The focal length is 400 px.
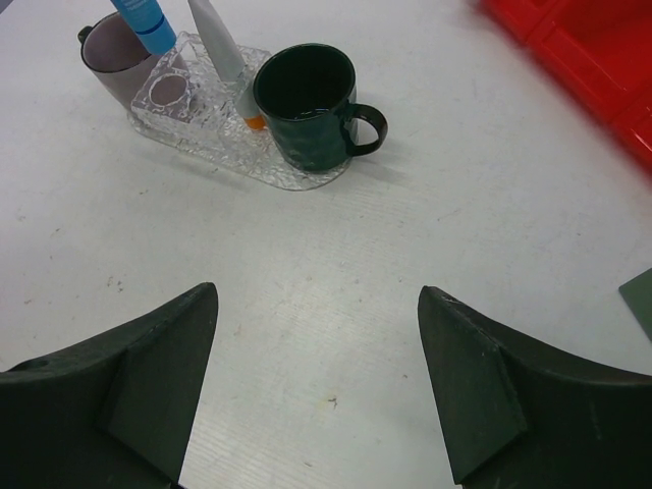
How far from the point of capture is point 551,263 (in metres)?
0.34

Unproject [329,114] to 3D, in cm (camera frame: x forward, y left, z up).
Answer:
(32.3, -0.5, 10.4)

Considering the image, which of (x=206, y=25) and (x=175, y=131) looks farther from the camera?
(x=175, y=131)

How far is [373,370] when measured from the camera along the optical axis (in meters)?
0.33

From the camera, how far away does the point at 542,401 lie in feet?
0.21

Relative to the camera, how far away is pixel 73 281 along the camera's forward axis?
0.40 m

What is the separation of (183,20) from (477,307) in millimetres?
512

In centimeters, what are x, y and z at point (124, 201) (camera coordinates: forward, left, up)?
(42.9, 21.4, 4.5)

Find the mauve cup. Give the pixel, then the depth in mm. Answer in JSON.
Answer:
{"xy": [107, 56], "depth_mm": 425}

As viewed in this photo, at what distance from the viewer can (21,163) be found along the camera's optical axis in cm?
47.4

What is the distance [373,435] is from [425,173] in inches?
9.40

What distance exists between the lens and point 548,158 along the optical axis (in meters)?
0.38

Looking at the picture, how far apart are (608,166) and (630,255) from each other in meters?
0.09

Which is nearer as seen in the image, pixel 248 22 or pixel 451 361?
pixel 451 361

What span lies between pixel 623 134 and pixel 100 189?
522 millimetres

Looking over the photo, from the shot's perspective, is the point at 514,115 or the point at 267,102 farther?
the point at 514,115

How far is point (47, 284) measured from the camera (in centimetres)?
40.2

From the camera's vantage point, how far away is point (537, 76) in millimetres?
416
